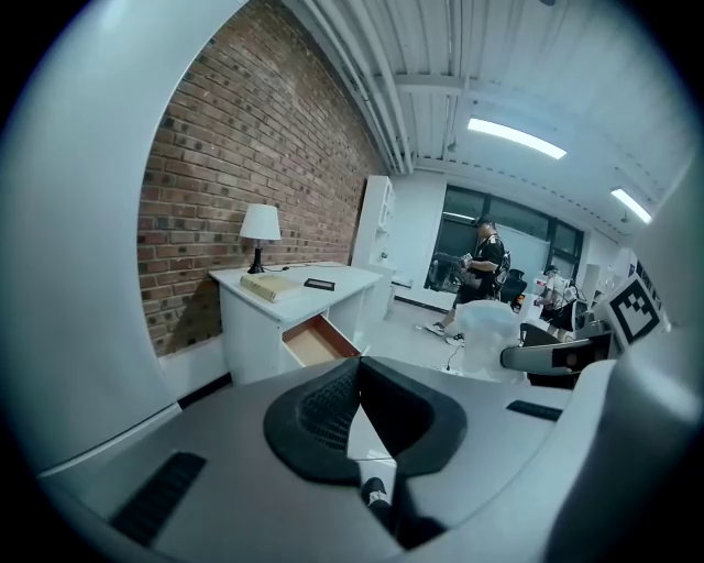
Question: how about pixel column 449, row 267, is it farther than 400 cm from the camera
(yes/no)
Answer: No.

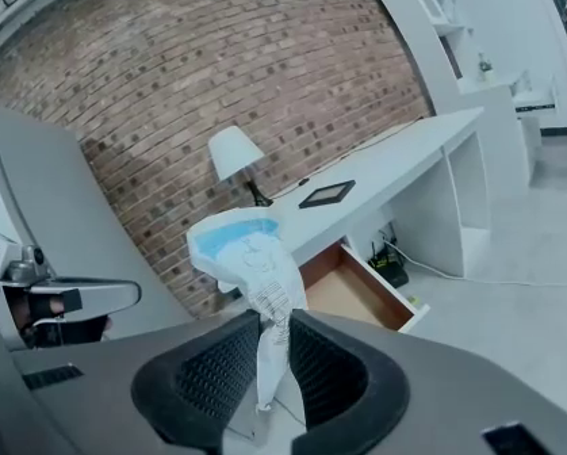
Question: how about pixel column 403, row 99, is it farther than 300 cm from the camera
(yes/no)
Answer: No.

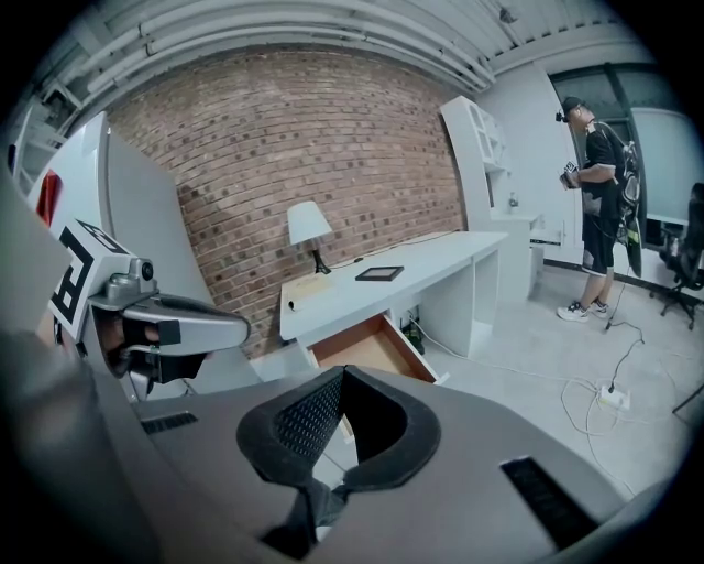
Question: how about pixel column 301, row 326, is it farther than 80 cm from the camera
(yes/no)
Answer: No.

